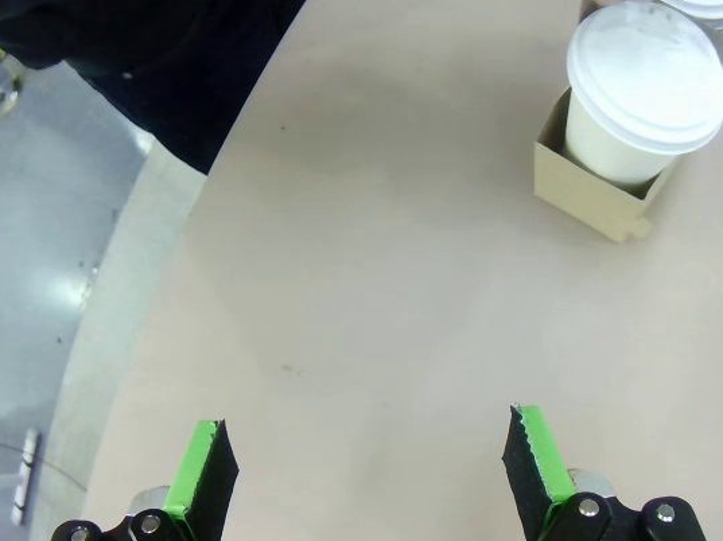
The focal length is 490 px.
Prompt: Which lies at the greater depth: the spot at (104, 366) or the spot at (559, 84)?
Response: The spot at (104, 366) is the more distant one.

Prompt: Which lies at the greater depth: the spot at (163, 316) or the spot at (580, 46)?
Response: The spot at (163, 316) is the more distant one.

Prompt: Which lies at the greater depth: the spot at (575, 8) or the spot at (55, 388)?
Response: The spot at (55, 388) is the more distant one.

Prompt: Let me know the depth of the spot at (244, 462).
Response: About 40.6cm from the camera.

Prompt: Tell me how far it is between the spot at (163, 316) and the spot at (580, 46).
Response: approx 43.2cm

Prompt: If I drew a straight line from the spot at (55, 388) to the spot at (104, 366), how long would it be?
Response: The distance is about 31.0cm.

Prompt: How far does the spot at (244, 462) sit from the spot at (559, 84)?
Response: Estimated: 44.3cm.

